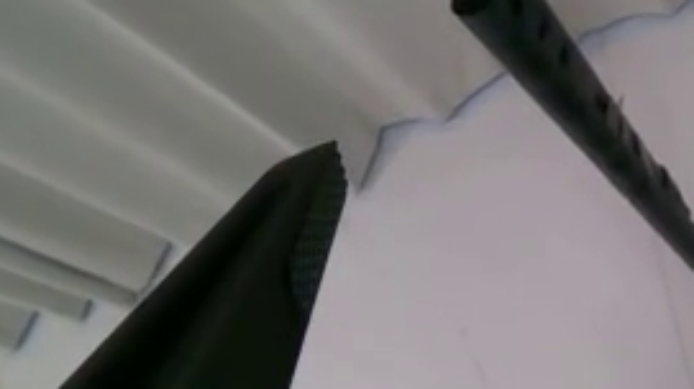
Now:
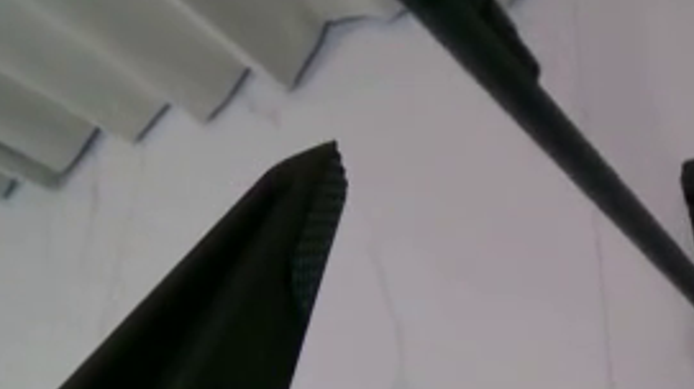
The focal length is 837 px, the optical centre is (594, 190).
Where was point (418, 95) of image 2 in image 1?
[482, 193]
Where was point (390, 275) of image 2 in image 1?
[483, 361]
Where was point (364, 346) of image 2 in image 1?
out of view
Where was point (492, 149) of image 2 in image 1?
[561, 238]
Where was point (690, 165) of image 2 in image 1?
out of view
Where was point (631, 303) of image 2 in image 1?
out of view
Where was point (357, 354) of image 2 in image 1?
out of view
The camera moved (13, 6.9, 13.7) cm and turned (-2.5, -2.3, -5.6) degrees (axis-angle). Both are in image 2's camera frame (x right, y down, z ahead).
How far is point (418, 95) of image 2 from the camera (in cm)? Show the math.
Same point in image 1: (482, 193)
Lens distortion: small
Without the rotation = (482, 193) rotated by (2.5, 2.3, 5.6) degrees = (518, 147)
Shift in x = 518 - 418 = 100 px
Pixels from centre = 518 - 594 = -76 px
Depth = (focal length * move right - pixels from centre * move ahead) / shift = (837 * 13 - (-76) * 13.7) / 100 = (10881 - (-1041.2)) / 100 = 11922.2 / 100 = 119.2 cm
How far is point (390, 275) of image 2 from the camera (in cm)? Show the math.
Same point in image 1: (483, 361)
Lens distortion: small
Without the rotation = (483, 361) rotated by (2.5, 2.3, 5.6) degrees = (504, 313)
Shift in x = 504 - 390 = 114 px
Pixels from centre = 504 - 594 = -90 px
Depth = (focal length * move right - pixels from centre * move ahead) / shift = (837 * 13 - (-90) * 13.7) / 114 = (10881 - (-1233)) / 114 = 12114 / 114 = 106.3 cm
